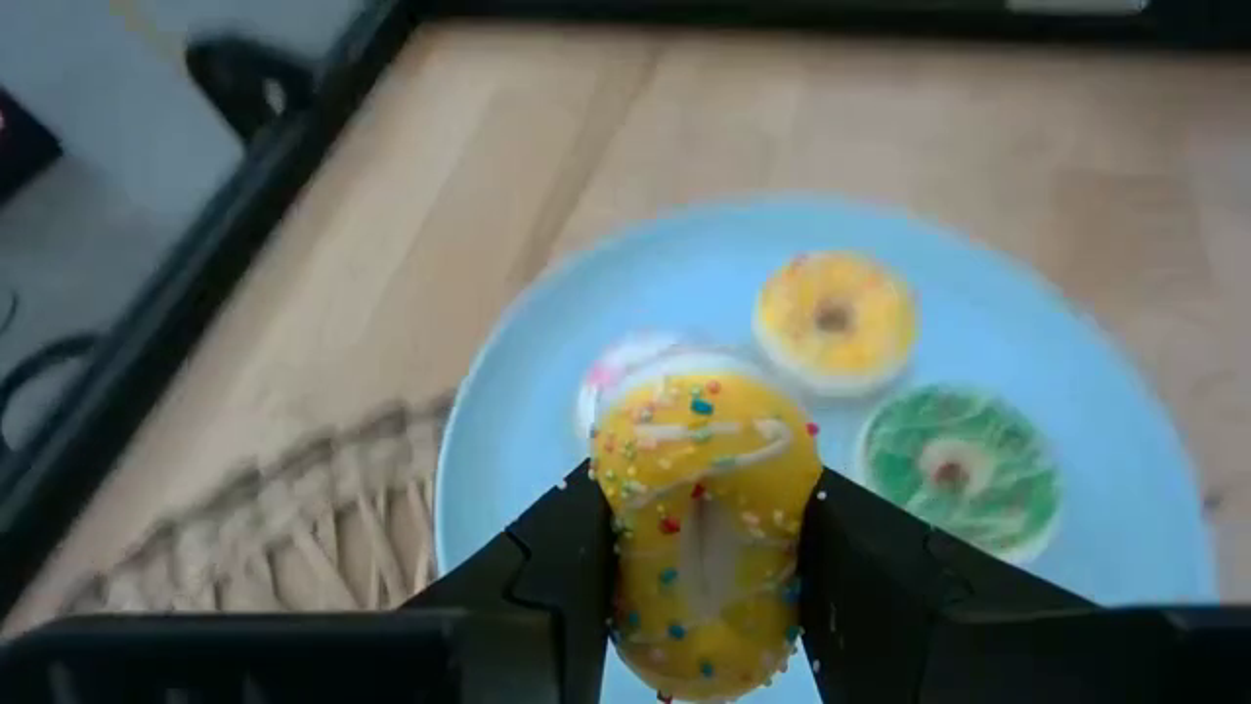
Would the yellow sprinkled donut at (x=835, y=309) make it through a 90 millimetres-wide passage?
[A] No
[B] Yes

B

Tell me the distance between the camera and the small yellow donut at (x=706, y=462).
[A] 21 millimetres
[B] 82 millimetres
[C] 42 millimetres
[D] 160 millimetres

B

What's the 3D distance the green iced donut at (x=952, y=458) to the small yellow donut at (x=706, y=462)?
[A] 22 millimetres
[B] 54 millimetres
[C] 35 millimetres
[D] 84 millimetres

D

